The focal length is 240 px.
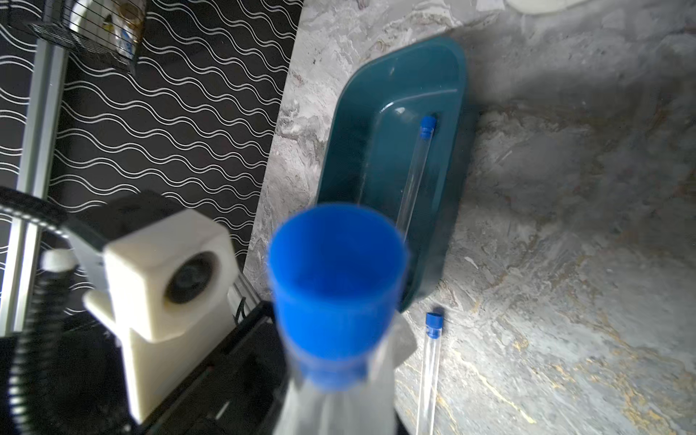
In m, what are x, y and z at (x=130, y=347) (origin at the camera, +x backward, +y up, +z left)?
(-0.078, -0.040, 0.066)

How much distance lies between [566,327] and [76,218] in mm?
275

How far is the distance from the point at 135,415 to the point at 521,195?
26.8cm

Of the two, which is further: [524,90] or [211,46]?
[211,46]

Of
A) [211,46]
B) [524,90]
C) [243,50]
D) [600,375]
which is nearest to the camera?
[600,375]

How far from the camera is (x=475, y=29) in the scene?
254 millimetres

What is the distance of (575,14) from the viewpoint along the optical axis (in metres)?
0.19

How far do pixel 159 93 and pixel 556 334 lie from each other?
705 mm

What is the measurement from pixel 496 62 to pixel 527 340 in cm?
23.2

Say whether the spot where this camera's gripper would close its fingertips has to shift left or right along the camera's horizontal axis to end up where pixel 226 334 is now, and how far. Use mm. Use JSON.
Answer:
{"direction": "left", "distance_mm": 51}

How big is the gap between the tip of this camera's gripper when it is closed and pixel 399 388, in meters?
0.22

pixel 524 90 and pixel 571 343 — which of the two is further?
pixel 524 90

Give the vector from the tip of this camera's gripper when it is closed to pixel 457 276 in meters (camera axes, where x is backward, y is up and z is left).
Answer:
(-0.139, -0.007, -0.115)

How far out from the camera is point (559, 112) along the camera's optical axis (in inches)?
7.57

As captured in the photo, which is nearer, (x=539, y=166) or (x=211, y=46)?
(x=539, y=166)

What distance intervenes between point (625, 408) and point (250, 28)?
0.79 metres

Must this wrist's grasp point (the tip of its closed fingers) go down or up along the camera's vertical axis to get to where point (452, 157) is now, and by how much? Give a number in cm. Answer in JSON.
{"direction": "up", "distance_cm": 9.2}

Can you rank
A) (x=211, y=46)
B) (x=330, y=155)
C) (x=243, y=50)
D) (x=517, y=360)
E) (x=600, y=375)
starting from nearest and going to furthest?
(x=600, y=375) → (x=517, y=360) → (x=330, y=155) → (x=211, y=46) → (x=243, y=50)

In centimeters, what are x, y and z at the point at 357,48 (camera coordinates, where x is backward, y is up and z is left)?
(-39.9, 25.3, -3.4)

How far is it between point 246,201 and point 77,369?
0.56 metres

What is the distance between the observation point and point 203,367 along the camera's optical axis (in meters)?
0.08

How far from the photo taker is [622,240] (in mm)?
159

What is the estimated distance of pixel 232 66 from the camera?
58.0 centimetres

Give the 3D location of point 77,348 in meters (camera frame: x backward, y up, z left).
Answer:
(-0.128, -0.067, 0.137)

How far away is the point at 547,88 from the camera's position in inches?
7.89

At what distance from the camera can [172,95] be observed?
0.53 m

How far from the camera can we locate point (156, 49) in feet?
1.62
